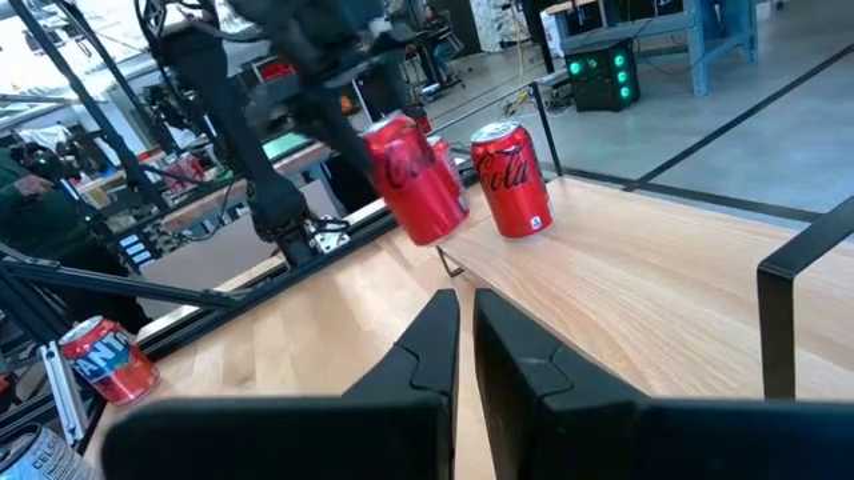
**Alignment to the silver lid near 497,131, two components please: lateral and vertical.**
6.4 cm to the right / 0.1 cm up

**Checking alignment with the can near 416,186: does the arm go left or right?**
left

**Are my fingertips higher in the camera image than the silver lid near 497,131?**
no

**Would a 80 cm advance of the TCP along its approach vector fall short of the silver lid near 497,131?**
no

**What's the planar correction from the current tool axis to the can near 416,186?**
1.9 cm to the left / 3.9 cm down

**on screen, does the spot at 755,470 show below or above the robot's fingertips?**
below

